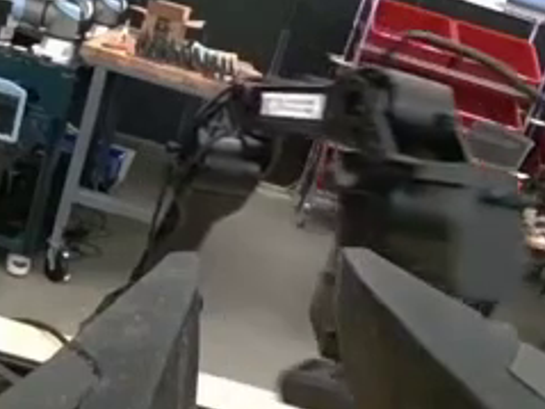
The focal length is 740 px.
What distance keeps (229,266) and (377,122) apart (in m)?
3.484

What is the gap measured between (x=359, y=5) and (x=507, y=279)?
4531mm

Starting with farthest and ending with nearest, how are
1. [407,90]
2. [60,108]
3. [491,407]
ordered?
[60,108]
[407,90]
[491,407]

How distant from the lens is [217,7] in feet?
15.031

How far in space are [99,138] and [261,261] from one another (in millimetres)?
1349

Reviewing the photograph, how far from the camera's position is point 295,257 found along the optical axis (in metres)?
4.375

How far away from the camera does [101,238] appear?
3628 millimetres

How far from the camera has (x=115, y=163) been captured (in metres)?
3.384

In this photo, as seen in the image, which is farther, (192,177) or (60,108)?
(60,108)

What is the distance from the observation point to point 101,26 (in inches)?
130.59

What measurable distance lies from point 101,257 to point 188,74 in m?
1.025

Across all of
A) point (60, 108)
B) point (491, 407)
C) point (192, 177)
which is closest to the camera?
point (491, 407)

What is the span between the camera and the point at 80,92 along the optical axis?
10.009 feet

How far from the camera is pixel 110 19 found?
3.378 m

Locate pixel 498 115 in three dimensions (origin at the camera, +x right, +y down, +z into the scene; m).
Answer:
(1.420, -0.577, 4.836)

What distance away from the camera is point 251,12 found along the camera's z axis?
4.632 m

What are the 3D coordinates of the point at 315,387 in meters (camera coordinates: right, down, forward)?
(0.024, 0.107, 0.446)

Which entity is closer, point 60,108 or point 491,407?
point 491,407

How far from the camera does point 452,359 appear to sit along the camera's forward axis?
0.243 feet

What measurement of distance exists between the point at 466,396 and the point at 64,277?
322.1cm

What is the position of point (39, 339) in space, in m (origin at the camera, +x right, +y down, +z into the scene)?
(-0.324, 0.186, 1.004)

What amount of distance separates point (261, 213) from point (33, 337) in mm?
3906

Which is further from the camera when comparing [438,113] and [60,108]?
[60,108]
